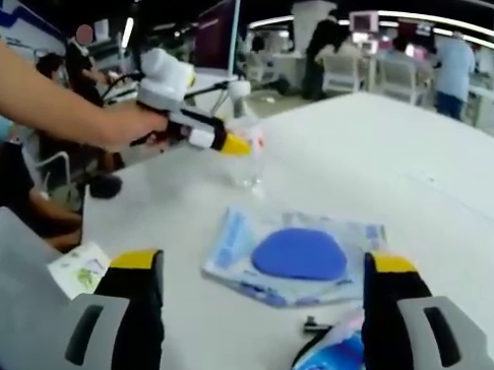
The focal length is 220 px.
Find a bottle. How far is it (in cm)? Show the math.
Position in the image: (246, 168)
Opposite edges: (243, 80), (247, 187)
Size in the image = sqrt((247 - 243)**2 + (187 - 80)**2) = 107 px
Physical size ~ 18.2 cm
Distance from the camera = focal length * physical size / size in the image = 220 * 18.2 / 107 = 37.4 cm
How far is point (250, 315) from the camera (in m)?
0.178
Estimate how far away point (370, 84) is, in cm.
314.1
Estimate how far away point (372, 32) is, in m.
2.498
